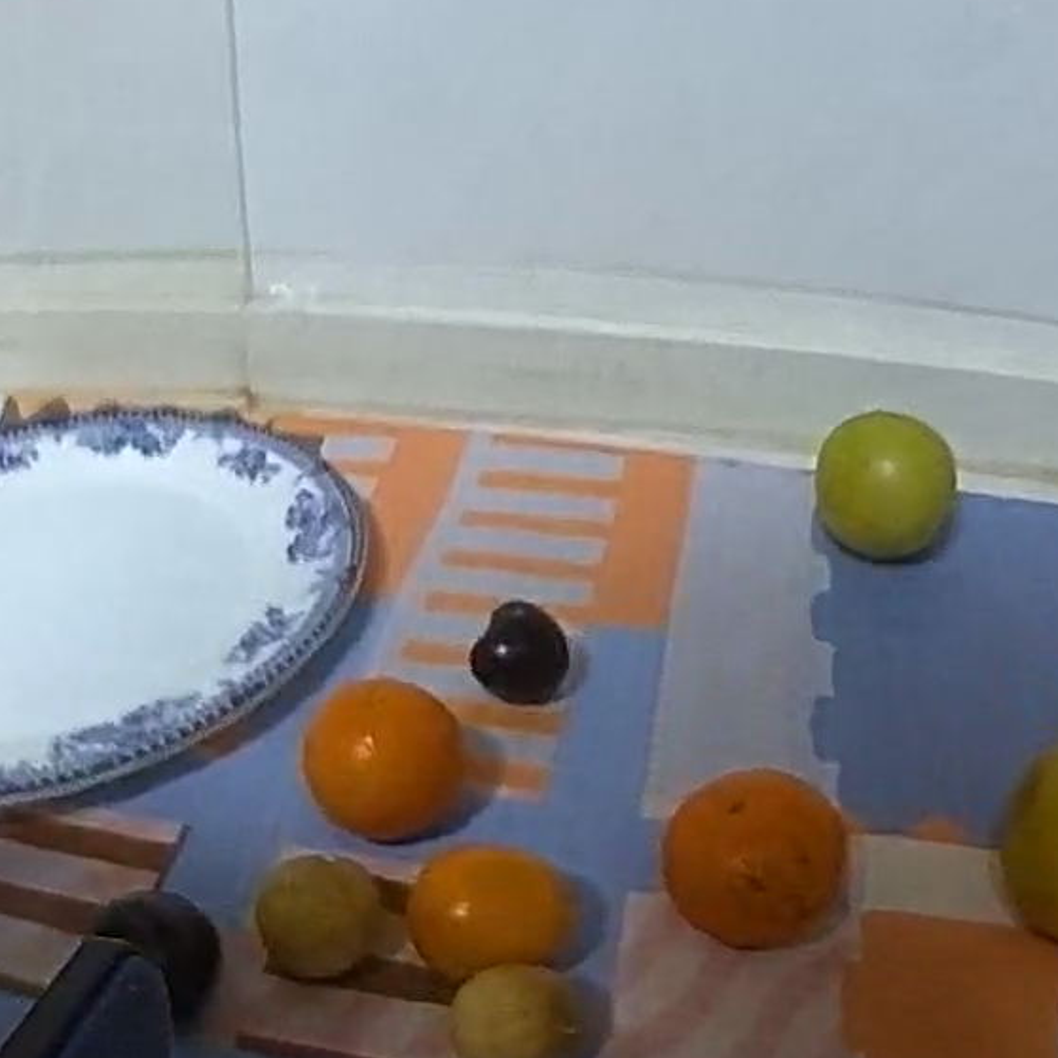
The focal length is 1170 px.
To reach the blue-rimmed white plate at column 46, row 609, the small orange fruit at column 751, row 848 would have to move horizontally in the image, toward the left.
Toward the small orange fruit at column 751, row 848, the blue-rimmed white plate at column 46, row 609 must move in the image in this vertical direction: down.
